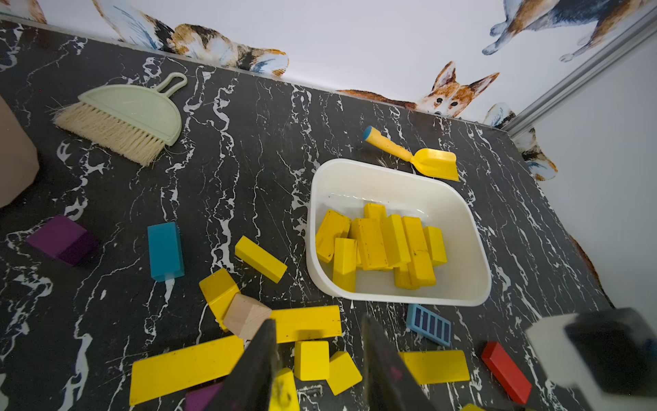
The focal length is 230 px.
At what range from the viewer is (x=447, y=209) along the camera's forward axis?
1.135 feet

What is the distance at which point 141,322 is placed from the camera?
22.0 centimetres

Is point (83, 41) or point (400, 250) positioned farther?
point (83, 41)

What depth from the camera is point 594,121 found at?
0.51 meters

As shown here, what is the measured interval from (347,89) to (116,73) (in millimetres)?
394

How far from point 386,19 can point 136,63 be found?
16.17 inches

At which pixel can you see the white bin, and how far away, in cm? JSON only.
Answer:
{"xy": [373, 181], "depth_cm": 33.0}

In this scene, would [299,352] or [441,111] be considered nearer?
[299,352]

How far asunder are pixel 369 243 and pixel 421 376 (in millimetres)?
151

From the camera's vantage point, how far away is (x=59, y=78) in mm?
300

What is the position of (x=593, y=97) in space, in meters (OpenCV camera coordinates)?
(0.607, -0.214, 0.511)

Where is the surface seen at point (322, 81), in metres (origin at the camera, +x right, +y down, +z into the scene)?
(0.002, -0.232, 0.479)

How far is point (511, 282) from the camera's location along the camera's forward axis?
0.39 metres

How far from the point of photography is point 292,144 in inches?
14.68

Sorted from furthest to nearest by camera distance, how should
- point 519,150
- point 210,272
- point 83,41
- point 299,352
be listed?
point 519,150 → point 83,41 → point 210,272 → point 299,352

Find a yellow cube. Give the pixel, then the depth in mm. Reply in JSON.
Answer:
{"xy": [311, 359], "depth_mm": 223}

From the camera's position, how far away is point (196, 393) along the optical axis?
0.20 metres

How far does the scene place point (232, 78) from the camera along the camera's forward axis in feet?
1.30

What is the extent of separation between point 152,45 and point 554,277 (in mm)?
817
